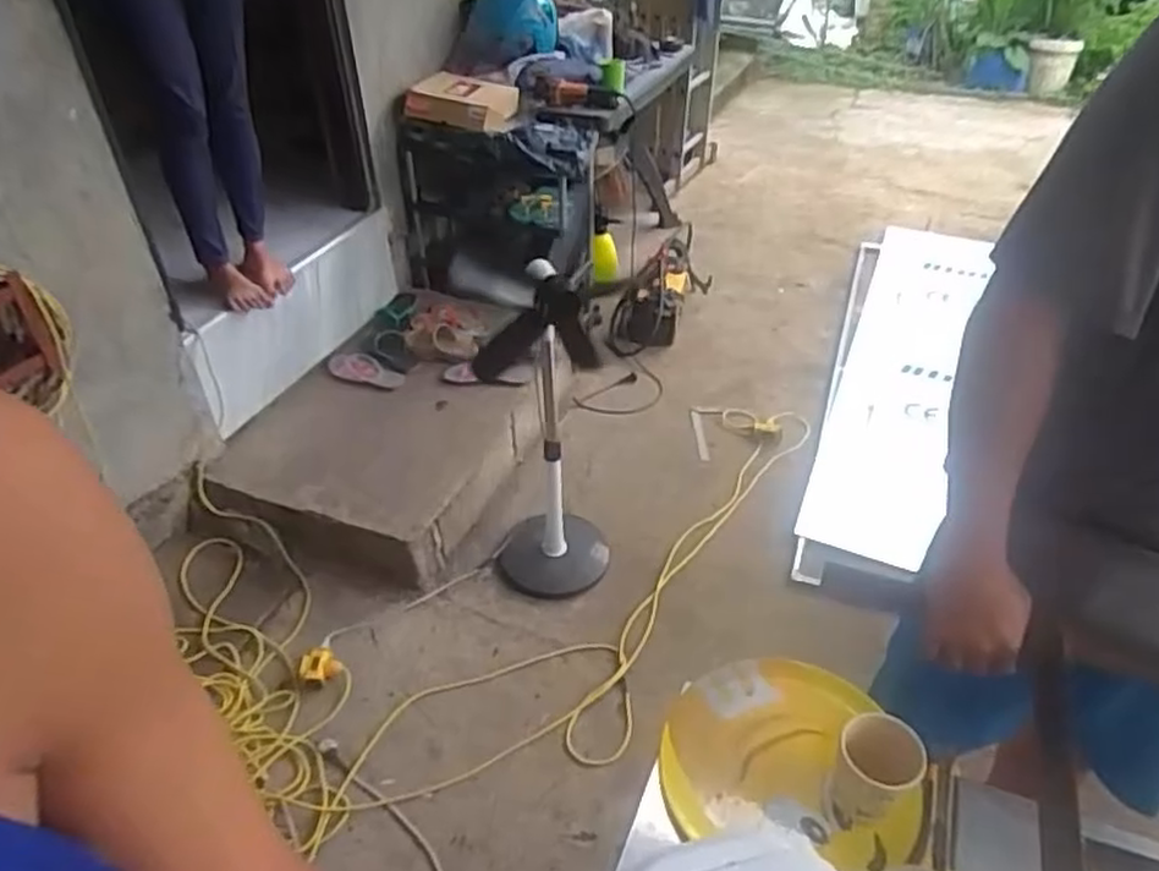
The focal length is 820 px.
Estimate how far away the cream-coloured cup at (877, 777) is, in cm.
75.3
